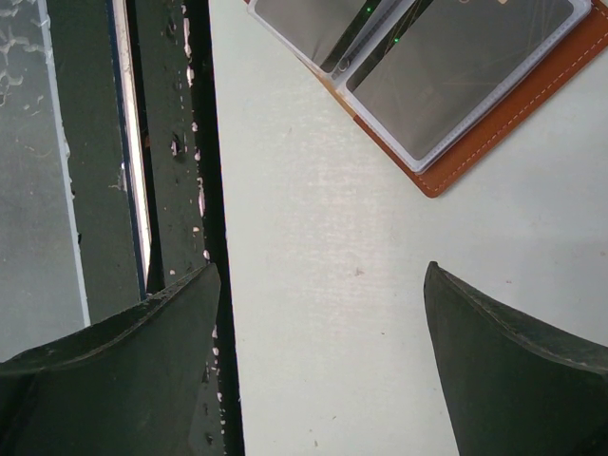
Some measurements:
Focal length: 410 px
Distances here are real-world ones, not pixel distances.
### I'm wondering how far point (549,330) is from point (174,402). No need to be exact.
4 inches

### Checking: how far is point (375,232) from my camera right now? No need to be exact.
9 inches

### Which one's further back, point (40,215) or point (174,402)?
point (40,215)

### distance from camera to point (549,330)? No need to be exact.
3 inches

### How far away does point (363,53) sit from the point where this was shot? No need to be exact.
8 inches

